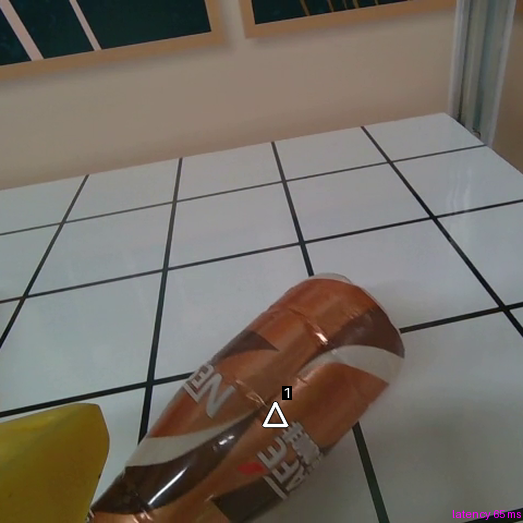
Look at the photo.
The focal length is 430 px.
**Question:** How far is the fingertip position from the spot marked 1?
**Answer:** 58 millimetres, roughly.

